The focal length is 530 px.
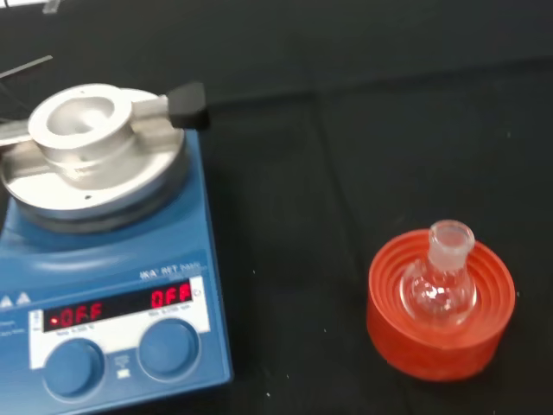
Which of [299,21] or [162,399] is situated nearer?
[162,399]

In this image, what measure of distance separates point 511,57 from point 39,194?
518mm

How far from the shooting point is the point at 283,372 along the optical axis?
0.372 m

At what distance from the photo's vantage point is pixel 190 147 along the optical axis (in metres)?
0.453

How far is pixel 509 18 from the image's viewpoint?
667 mm

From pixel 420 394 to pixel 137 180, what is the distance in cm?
24.7

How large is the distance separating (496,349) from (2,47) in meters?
0.702

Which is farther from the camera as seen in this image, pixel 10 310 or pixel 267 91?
pixel 267 91

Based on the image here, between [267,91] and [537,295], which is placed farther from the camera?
[267,91]

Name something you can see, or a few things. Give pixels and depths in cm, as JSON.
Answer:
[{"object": "stirrer plate", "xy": [111, 286], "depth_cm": 37.2}, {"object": "flask", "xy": [439, 288], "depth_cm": 34.5}, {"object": "stand", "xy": [441, 351], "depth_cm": 32.8}]

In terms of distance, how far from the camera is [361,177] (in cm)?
49.7

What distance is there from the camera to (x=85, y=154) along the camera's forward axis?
1.255 ft

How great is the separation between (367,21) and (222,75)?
0.689 feet

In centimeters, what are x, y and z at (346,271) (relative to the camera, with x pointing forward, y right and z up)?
(42.6, 5.4, -5.1)

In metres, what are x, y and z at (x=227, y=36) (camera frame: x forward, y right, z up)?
(0.690, -0.066, 0.224)

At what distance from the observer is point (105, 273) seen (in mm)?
377

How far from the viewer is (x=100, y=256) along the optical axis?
1.262 ft

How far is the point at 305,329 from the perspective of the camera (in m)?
0.393
